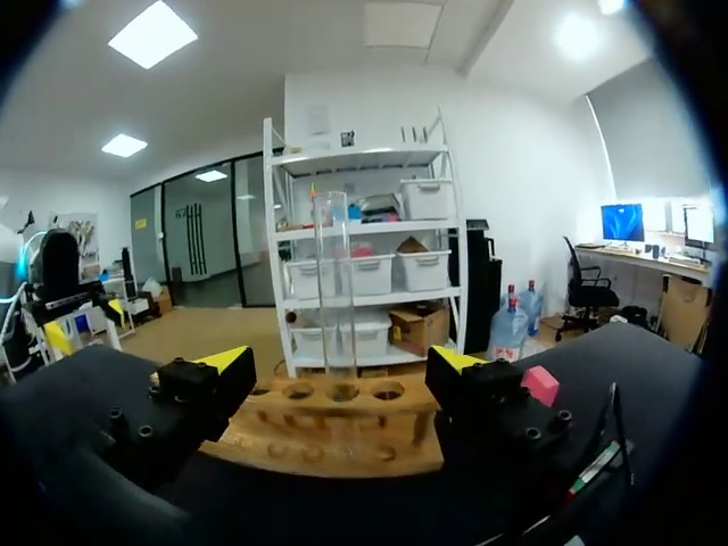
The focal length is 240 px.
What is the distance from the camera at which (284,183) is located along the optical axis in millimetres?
1702

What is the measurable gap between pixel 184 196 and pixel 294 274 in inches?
127.76

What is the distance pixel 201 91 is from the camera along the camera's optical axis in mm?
1699

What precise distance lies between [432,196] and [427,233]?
0.546m

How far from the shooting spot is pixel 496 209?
1755mm

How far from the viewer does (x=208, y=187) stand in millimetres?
3152

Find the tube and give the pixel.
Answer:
(330, 284)

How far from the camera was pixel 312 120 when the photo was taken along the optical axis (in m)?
1.732

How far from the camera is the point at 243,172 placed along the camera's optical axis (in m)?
3.089

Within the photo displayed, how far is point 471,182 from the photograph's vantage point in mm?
1741

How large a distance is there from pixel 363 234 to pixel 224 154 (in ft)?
9.166

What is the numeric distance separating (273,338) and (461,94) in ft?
9.642

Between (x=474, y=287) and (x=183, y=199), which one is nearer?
(x=474, y=287)

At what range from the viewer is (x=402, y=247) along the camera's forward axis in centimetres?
156.2

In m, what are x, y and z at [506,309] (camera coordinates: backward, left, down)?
(-1.305, -1.031, 0.293)

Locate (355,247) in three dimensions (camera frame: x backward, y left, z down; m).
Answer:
(-1.335, -0.038, -0.098)

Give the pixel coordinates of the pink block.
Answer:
(542, 385)

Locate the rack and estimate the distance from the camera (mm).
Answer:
(330, 438), 169 mm

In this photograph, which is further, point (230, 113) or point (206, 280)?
point (206, 280)

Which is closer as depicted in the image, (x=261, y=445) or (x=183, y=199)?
(x=261, y=445)
